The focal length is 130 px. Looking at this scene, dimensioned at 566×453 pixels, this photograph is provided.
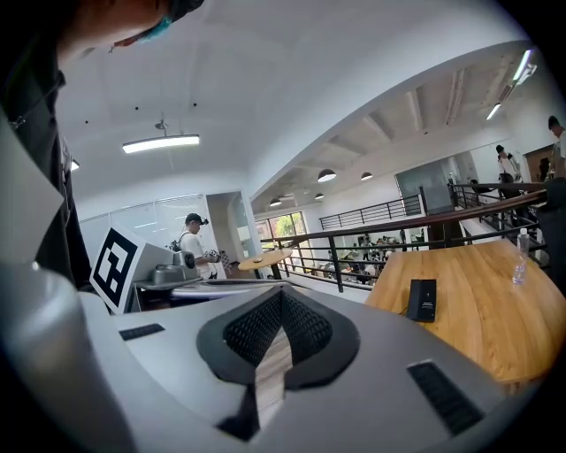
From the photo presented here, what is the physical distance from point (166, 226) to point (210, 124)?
2.267m

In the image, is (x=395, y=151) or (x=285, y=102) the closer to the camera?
(x=285, y=102)

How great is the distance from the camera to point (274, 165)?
2244 mm

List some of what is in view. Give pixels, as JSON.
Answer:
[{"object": "wooden table", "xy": [482, 341]}]

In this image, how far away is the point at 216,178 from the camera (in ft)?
9.392

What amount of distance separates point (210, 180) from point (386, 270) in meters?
3.394

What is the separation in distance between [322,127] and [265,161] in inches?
54.76

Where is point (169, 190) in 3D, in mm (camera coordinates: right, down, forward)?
(-2421, -697, 2300)

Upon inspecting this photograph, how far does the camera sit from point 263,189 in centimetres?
292.2

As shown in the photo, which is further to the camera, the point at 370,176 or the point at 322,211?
the point at 322,211

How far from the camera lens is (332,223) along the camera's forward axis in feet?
25.045

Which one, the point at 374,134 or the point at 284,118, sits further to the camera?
the point at 374,134

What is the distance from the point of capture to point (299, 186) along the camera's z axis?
254.66 inches

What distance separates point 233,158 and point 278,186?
3218mm

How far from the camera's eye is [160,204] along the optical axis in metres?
2.188

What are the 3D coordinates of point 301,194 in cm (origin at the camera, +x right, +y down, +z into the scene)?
(91.1, -150.6, 676.0)

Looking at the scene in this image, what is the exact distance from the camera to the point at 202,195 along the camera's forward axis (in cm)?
268.5

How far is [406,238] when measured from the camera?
4.965 m
